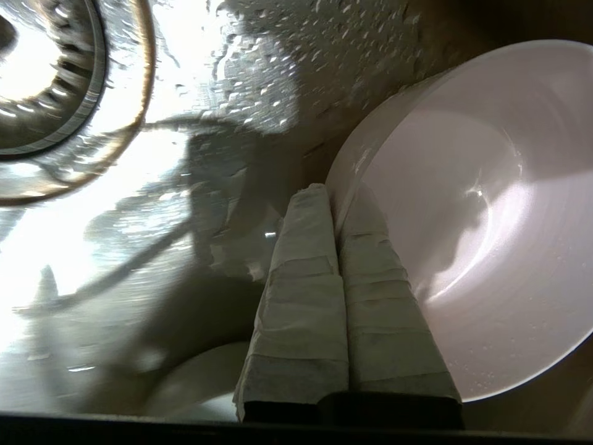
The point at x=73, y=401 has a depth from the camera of 0.21 metres.
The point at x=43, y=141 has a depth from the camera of 0.16 metres.
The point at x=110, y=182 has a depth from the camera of 0.18 metres.
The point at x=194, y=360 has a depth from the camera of 0.21 metres.
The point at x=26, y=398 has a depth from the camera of 0.20 metres.
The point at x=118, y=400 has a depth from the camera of 0.21 metres.
